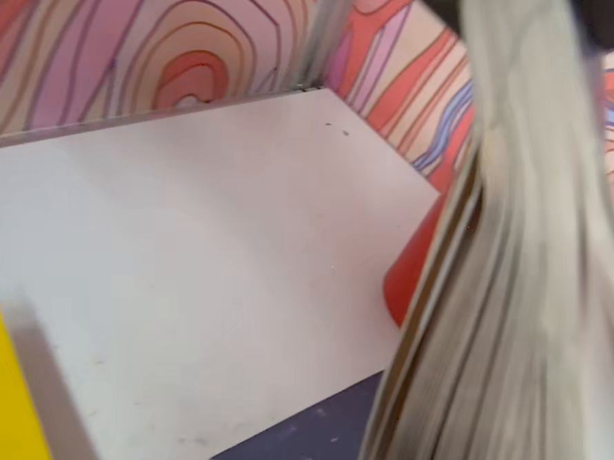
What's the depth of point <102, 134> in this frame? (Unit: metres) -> 0.451
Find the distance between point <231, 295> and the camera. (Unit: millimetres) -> 378
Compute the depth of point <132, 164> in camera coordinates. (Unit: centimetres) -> 43.9
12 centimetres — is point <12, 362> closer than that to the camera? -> No
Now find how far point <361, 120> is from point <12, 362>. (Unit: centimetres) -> 47.2
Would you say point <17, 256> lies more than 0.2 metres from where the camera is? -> Yes
